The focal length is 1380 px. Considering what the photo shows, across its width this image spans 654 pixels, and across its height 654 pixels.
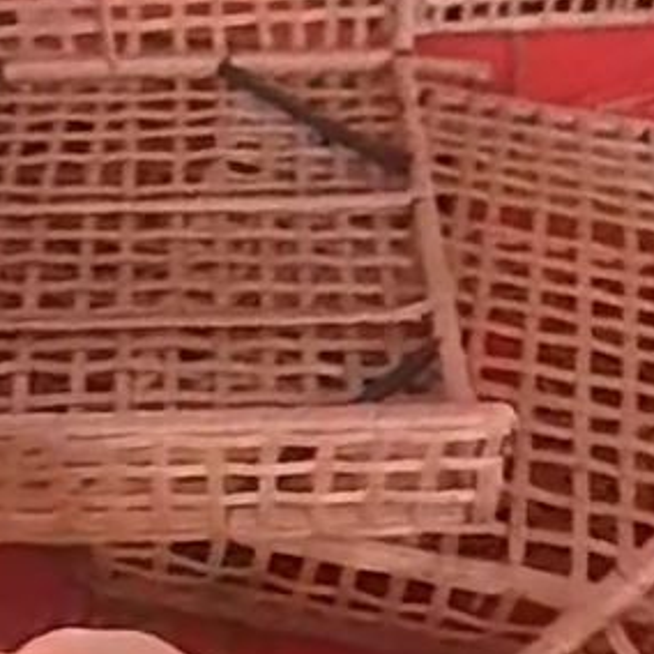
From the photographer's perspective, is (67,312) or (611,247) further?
(611,247)

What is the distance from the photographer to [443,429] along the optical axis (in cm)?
91.3

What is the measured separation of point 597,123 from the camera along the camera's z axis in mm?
1331

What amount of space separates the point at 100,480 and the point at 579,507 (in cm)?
37.1

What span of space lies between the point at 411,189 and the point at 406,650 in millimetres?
409

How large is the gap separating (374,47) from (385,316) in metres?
0.34

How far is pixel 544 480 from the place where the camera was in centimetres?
111.6

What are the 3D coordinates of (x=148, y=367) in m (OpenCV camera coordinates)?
(-0.143, 0.032, 1.097)

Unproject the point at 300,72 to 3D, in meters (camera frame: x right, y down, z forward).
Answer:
(-0.026, -0.242, 1.334)

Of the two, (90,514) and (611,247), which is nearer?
(90,514)

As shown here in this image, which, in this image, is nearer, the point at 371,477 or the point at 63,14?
the point at 371,477

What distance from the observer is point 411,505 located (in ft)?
3.20

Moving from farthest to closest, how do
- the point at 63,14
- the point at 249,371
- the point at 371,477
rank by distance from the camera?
the point at 63,14
the point at 249,371
the point at 371,477

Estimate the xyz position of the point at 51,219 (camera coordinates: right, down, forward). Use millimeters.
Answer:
(-236, -92, 1179)

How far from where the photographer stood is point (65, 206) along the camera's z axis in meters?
1.19

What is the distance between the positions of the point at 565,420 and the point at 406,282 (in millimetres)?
172

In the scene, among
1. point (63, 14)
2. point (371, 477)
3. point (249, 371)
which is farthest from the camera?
point (63, 14)

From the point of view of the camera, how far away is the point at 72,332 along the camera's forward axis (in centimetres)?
111.1

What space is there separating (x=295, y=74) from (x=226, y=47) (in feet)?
0.23

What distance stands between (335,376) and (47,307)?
24.4 centimetres

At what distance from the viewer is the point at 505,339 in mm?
1161

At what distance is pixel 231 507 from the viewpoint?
38.16 inches

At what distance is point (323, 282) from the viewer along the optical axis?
1.16m
